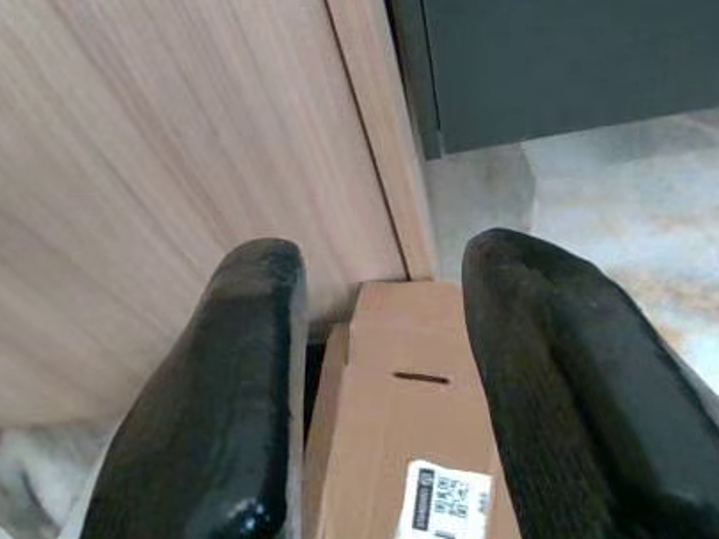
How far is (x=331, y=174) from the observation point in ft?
1.406

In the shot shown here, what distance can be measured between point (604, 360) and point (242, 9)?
26.9 centimetres

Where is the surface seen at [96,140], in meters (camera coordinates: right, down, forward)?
(-0.138, -0.067, 0.365)

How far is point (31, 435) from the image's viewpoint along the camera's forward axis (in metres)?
0.851

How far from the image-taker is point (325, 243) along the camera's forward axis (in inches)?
20.02

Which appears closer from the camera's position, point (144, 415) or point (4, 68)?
point (144, 415)

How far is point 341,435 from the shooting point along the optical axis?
50.2 centimetres

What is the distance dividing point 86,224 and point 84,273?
0.240 feet

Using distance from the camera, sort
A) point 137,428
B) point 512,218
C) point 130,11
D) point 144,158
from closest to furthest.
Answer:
point 137,428 → point 130,11 → point 144,158 → point 512,218

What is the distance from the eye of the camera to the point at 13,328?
57.6 centimetres

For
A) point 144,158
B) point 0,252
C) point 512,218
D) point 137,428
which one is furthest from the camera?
point 512,218

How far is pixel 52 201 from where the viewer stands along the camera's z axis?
0.411 m

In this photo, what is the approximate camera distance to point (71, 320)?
1.886ft

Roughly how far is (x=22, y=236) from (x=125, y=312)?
0.472ft

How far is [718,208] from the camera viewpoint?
2.622 ft

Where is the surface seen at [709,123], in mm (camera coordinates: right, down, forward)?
(393, -166, 838)

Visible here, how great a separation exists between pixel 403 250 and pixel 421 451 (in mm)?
135

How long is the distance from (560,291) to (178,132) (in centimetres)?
32.5

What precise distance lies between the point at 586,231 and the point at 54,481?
0.669m

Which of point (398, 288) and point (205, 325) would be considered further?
point (398, 288)

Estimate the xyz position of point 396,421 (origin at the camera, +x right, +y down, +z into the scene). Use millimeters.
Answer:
(24, 101, 492)

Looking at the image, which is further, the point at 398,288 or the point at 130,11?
the point at 398,288

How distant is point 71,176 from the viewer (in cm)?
39.0
